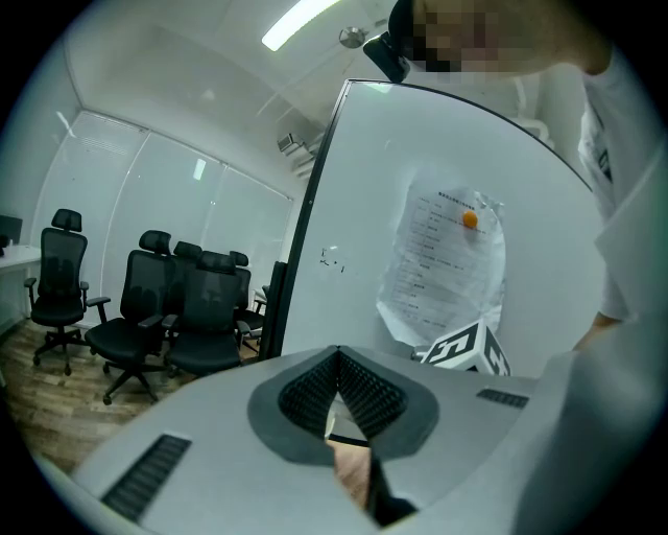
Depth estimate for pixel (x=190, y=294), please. 103.6 cm
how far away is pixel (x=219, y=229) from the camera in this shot 173.8 cm
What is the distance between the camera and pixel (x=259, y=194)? 204.8 cm
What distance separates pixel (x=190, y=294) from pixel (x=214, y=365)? 62.9 cm
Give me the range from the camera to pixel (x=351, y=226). 25.6 cm
